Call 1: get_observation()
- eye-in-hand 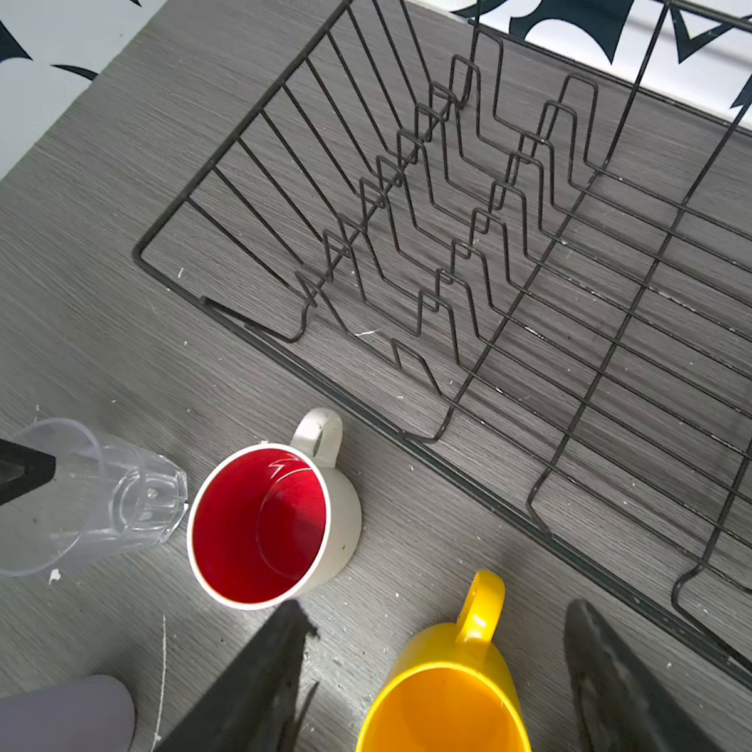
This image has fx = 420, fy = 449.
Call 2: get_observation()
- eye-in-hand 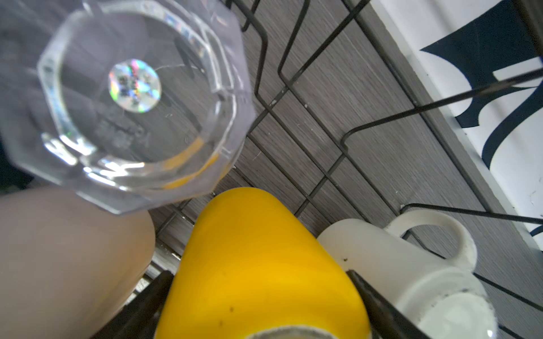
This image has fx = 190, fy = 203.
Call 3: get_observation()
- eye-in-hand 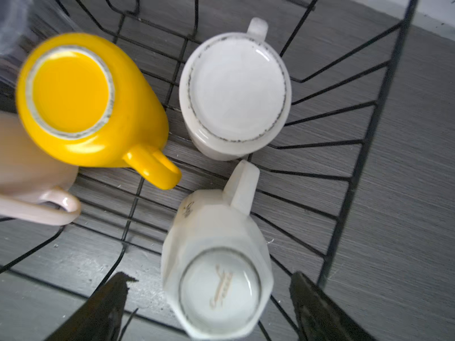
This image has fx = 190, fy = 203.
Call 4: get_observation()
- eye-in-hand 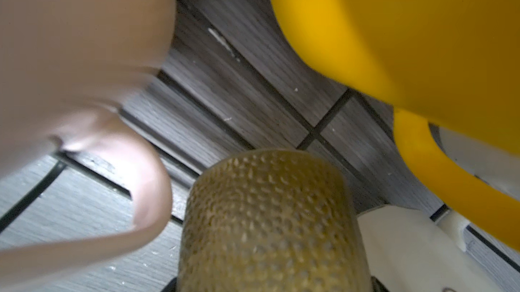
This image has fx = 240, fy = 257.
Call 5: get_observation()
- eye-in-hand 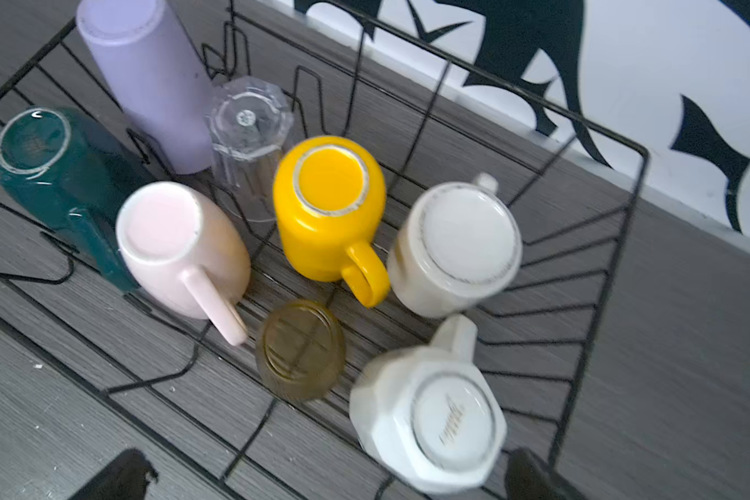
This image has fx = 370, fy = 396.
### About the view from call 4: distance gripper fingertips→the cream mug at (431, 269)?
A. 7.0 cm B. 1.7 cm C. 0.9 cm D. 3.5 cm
A.

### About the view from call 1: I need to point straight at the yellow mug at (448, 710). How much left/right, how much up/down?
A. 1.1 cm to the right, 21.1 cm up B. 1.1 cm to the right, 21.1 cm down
B.

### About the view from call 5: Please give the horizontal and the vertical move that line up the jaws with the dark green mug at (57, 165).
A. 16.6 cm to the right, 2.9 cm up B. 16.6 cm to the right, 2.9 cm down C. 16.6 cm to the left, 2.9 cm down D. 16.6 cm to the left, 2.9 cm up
D.

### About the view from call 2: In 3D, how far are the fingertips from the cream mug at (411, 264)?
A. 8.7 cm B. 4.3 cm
A.

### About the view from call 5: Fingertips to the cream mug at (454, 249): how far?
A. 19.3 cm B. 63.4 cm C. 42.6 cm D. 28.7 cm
A.

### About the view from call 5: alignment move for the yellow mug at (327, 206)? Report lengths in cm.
0.2 cm to the right, 0.4 cm up.

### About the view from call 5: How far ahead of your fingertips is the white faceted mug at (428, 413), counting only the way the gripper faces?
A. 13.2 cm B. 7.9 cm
B.

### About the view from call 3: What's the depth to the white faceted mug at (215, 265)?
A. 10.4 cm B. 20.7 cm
A.

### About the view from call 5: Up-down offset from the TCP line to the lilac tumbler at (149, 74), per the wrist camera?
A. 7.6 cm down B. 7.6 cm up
B.

